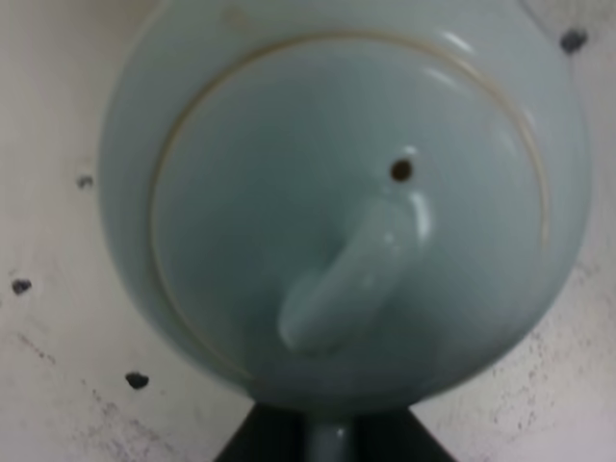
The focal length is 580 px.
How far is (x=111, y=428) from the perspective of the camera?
1.020 ft

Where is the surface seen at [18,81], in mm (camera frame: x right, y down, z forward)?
(-140, -73, 280)

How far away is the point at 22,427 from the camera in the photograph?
12.56 inches

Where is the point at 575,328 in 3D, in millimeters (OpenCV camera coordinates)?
(118, 42, 266)

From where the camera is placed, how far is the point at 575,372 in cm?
27.0

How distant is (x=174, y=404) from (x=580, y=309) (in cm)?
20.3

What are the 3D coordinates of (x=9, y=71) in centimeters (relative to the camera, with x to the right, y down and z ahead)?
(-14.4, -7.7, 28.0)

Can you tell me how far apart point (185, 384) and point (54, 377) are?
7.1 centimetres

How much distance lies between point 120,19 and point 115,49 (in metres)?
0.013

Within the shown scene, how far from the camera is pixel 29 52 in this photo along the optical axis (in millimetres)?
276

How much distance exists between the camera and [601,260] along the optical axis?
25.8 cm

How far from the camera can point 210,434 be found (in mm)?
304

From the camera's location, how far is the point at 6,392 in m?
0.316

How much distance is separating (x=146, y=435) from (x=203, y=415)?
3.4cm

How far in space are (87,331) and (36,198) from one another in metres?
0.071

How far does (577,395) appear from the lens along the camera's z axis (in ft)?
0.892

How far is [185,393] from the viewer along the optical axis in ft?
0.987

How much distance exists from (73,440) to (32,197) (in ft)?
0.430
